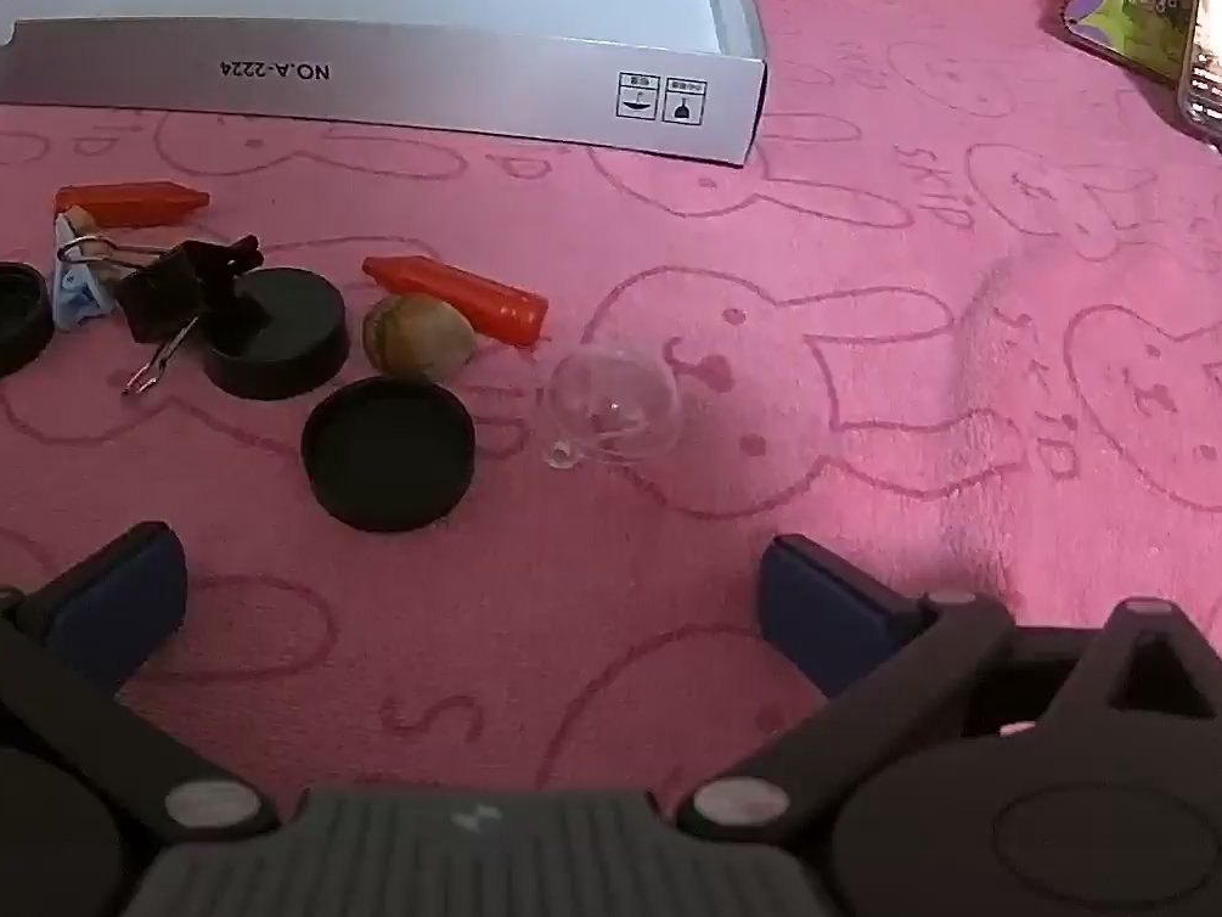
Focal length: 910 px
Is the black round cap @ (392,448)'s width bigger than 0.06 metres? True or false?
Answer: false
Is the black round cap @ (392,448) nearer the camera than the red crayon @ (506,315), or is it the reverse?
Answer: black round cap
